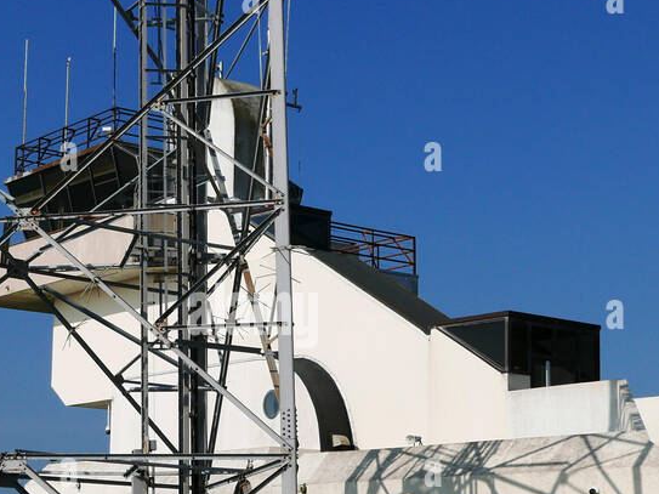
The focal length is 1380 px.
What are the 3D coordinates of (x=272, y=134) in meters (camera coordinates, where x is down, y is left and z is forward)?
(-1.36, 0.70, 16.93)

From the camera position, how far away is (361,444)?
91.5ft

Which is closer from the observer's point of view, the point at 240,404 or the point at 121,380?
the point at 240,404

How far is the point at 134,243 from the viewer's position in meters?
19.9

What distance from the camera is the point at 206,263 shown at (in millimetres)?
20961

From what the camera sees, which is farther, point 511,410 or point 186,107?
point 511,410

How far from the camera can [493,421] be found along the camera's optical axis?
25817 mm

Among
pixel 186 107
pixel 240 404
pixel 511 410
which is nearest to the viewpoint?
pixel 240 404

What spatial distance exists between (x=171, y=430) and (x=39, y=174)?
1126 cm

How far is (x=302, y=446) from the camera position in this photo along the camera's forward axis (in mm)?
27358

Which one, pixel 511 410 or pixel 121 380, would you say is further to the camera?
pixel 511 410

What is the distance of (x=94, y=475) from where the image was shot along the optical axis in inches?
1224

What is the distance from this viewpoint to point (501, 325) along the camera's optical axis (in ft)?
86.0

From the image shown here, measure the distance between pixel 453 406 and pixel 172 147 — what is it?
885cm

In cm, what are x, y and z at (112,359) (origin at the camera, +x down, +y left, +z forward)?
(270, 523, 3281)

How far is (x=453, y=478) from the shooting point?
71.0 feet

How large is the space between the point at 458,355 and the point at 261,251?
502cm

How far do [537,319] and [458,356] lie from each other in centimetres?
165

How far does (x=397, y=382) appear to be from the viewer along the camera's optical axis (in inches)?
1086

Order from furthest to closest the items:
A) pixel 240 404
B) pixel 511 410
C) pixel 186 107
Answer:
pixel 511 410 → pixel 186 107 → pixel 240 404

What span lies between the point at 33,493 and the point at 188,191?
687 inches

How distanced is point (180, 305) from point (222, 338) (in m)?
3.80

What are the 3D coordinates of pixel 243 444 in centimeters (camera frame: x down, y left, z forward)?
(413, 180, 2848)
